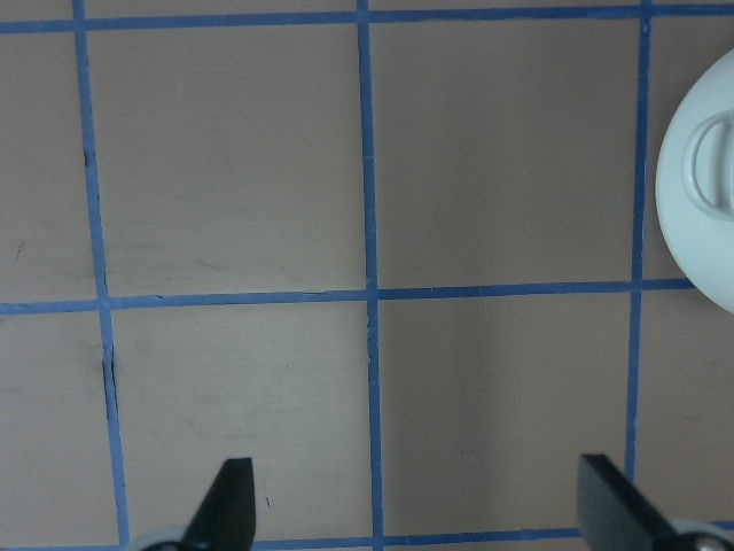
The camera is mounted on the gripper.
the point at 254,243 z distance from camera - 19 in
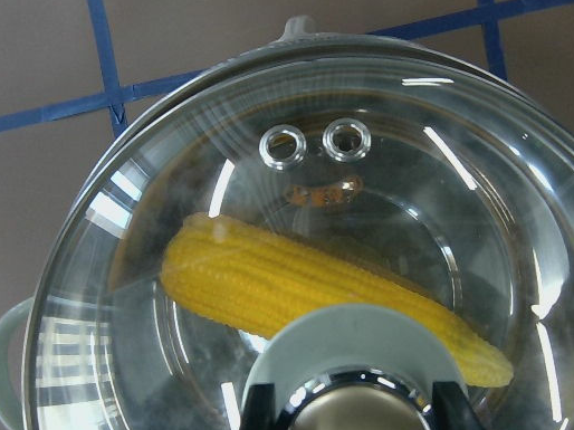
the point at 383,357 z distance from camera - 6 in
